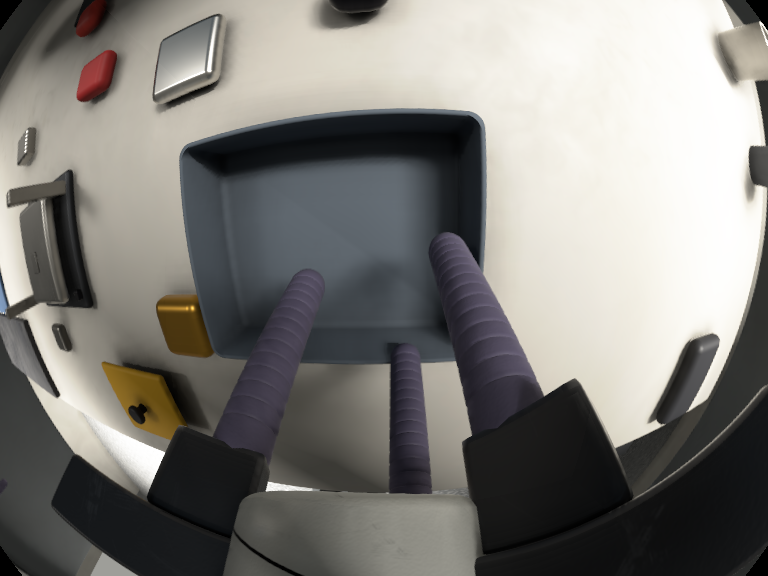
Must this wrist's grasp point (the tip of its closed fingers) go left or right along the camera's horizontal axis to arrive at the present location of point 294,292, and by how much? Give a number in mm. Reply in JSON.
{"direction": "left", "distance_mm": 38}

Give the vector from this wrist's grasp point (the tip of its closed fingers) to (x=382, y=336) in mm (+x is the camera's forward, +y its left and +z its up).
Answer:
(33, 2, -28)

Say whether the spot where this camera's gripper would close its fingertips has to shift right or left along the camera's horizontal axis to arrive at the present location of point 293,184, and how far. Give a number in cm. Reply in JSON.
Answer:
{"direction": "left", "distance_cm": 5.7}

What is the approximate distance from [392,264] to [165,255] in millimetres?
183

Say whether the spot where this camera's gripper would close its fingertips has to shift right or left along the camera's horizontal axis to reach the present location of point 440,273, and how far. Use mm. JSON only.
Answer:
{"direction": "right", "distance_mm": 18}

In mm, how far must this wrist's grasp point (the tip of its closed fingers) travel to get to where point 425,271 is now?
44

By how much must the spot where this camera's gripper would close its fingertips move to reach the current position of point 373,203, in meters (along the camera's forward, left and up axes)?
(0.021, 0.008, 0.054)

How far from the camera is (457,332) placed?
0.225 ft

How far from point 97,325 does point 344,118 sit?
1.181ft

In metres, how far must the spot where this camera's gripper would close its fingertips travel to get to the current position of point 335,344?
0.051

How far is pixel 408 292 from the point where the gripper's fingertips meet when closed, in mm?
42

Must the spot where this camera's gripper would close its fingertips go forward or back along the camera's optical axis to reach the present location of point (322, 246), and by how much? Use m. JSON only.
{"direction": "forward", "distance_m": 0.030}

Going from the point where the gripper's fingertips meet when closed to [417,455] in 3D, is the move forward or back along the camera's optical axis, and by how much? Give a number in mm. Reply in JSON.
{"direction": "back", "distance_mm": 46}

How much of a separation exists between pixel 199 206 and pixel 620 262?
307 mm

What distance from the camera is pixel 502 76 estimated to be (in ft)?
0.436

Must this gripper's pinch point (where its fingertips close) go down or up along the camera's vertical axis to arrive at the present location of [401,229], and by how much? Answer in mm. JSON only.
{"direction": "up", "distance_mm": 38}

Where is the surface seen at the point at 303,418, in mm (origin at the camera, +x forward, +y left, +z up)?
(225, 72, -117)

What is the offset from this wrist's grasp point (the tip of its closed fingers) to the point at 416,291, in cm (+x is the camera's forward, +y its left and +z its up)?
(3.9, -2.0, 0.1)

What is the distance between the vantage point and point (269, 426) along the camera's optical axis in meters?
0.064

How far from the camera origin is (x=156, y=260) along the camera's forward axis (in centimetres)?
17.8
